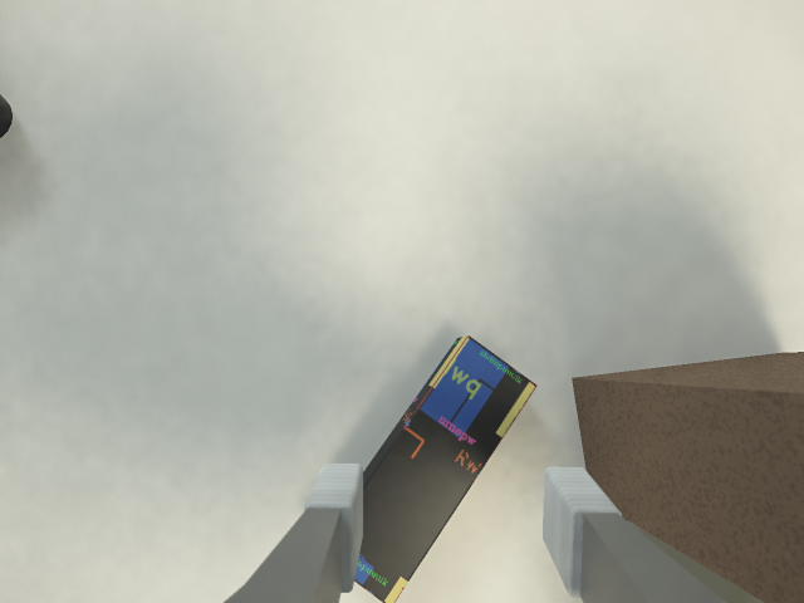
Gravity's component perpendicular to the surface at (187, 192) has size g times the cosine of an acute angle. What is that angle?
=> ~0°
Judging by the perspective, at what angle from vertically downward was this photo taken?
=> ~9°
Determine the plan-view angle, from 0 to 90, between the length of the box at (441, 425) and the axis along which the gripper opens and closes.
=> ~55°
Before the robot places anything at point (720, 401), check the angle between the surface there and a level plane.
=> ~90°
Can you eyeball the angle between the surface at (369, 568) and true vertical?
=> ~90°
